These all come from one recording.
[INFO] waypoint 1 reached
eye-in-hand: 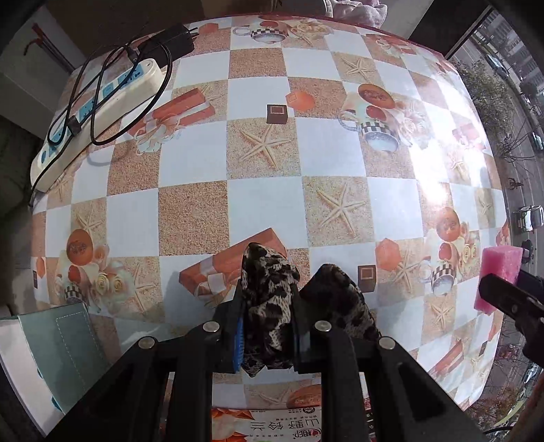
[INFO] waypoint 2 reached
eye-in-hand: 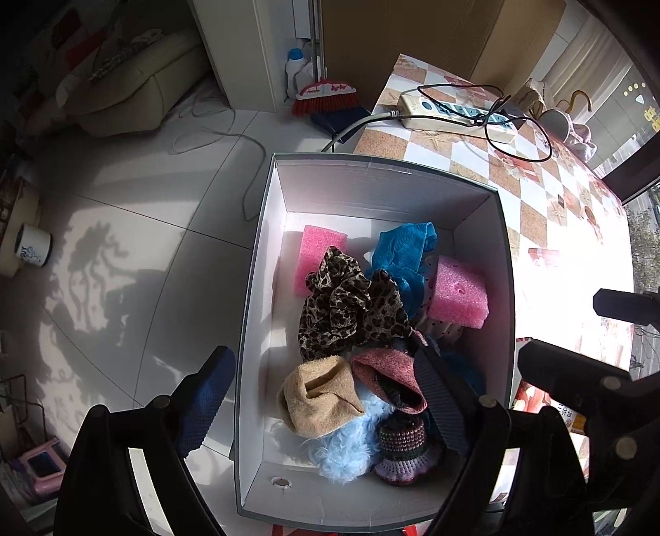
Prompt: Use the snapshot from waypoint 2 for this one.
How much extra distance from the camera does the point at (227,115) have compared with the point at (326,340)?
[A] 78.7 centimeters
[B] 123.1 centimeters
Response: A

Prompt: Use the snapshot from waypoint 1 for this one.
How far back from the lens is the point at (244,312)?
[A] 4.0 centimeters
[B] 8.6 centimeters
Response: B

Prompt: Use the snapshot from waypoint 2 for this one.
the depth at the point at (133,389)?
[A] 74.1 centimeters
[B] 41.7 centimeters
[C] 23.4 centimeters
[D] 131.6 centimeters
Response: A

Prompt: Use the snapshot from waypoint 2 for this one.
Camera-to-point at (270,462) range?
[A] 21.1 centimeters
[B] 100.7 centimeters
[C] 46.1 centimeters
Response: A

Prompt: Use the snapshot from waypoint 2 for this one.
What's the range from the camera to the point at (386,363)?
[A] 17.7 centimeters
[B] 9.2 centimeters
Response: A

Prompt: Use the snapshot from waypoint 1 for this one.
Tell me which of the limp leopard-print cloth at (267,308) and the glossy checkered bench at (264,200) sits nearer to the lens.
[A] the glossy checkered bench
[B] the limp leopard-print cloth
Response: B

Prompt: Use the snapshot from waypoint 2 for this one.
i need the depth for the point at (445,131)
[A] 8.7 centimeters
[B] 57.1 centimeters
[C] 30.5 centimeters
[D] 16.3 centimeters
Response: C

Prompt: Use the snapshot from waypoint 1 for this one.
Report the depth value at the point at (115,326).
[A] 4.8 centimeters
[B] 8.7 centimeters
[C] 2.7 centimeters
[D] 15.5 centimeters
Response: D

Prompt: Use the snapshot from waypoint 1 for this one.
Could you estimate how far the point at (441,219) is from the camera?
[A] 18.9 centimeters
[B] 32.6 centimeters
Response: A

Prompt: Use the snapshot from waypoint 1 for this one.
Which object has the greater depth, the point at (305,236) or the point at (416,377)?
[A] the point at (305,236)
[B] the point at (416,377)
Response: A

